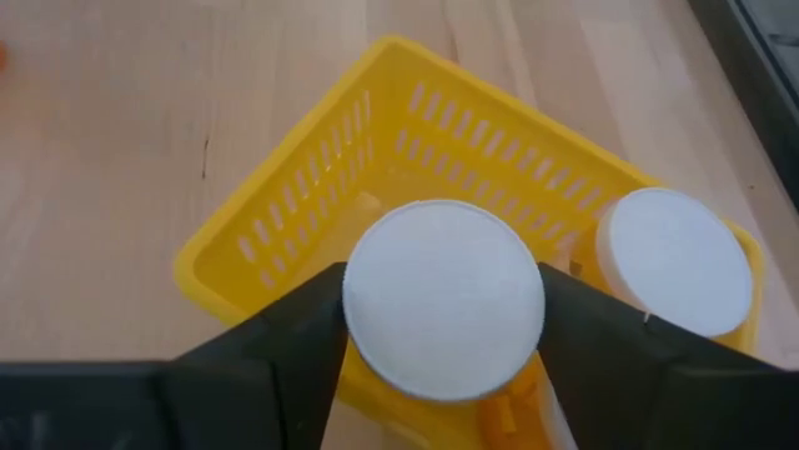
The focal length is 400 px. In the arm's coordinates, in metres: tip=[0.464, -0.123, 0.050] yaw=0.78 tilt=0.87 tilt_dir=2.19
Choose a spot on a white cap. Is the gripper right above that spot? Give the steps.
White cap: pixel (445, 286)
Spot straight below the gripper: (436, 292)
Offset right in the image ≈ -0.003 m
Offset up in the image ≈ -0.006 m
Image right, in the arm's axes = (cos(yaw), sin(yaw)) = (cos(0.78), sin(0.78)) = (0.711, 0.703)
Image up, in the arm's axes = (-sin(yaw), cos(yaw)) = (-0.703, 0.711)
Move = offset right × image right + offset up × image up = -0.003 × (0.711, 0.703) + (-0.006) × (-0.703, 0.711) = (0.002, -0.006) m
New position = tip + move = (0.464, -0.123) + (0.002, -0.006) = (0.466, -0.129) m
Distance to move = √(0.002² + (-0.006)²) = 0.006 m
Lined up (within 0.02 m)? 0.006 < 0.02, so yes
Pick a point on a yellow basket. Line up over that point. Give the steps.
Yellow basket: pixel (415, 133)
Spot straight below the gripper: (436, 292)
Offset right in the image ≈ 0.002 m
Offset up in the image ≈ 0.078 m
Image right, in the arm's axes = (cos(yaw), sin(yaw)) = (cos(0.78), sin(0.78)) = (0.711, 0.703)
Image up, in the arm's axes = (-sin(yaw), cos(yaw)) = (-0.703, 0.711)
Move = offset right × image right + offset up × image up = 0.002 × (0.711, 0.703) + 0.078 × (-0.703, 0.711) = (-0.053, 0.057) m
New position = tip + move = (0.464, -0.123) + (-0.053, 0.057) = (0.411, -0.066) m
Distance to move = √((-0.053)² + 0.057²) = 0.078 m
Lined up before the move (within 0.02 m)? 0.078 ≥ 0.02, so no
